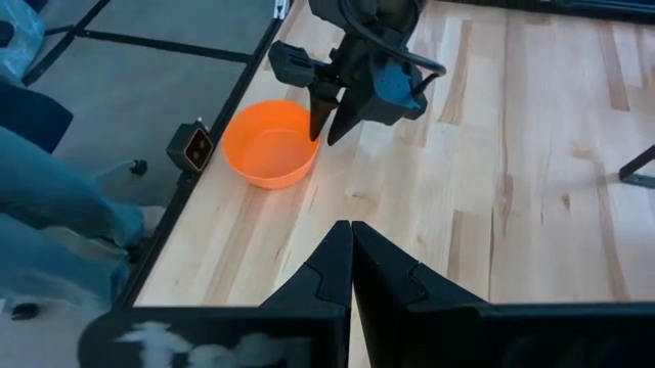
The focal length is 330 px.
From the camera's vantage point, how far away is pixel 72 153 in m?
1.51

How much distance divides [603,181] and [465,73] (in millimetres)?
233

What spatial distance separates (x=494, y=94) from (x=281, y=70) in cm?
33.7

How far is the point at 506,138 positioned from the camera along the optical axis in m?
0.44

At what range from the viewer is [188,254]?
15.01 inches

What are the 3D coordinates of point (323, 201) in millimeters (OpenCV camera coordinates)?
(-3, 24, 408)

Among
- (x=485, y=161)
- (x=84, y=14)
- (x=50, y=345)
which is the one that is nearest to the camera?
(x=485, y=161)

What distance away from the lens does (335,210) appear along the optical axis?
402 mm

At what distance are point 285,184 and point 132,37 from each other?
6.697ft

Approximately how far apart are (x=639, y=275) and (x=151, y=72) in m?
2.01

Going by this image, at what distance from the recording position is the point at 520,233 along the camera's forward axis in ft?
1.24

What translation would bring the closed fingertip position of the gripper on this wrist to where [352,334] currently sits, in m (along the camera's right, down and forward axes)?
(0.016, 0.135, 0.225)

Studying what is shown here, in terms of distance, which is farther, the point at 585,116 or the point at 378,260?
the point at 585,116

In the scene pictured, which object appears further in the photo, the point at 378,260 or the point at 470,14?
the point at 470,14

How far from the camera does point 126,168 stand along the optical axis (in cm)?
142.3

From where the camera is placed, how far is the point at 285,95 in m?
0.50

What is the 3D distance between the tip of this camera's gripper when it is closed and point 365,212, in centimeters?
29.3

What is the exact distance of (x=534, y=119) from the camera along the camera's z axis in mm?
456

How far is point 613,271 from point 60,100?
2.20 meters

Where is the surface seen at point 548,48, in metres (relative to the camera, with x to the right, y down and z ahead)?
(0.353, -0.213, 0.526)

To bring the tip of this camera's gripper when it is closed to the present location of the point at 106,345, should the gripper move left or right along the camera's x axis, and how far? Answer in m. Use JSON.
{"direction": "left", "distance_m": 0.033}

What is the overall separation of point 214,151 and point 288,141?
0.327 feet

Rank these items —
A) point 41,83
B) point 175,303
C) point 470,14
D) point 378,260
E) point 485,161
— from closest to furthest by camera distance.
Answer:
1. point 378,260
2. point 175,303
3. point 485,161
4. point 470,14
5. point 41,83

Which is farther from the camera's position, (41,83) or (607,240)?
(41,83)

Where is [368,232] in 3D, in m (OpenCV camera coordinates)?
(0.012, 0.014, 0.095)

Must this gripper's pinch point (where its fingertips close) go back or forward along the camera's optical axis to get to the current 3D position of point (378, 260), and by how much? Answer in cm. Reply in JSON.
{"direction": "back", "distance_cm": 3.2}

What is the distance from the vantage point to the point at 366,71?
0.31 meters
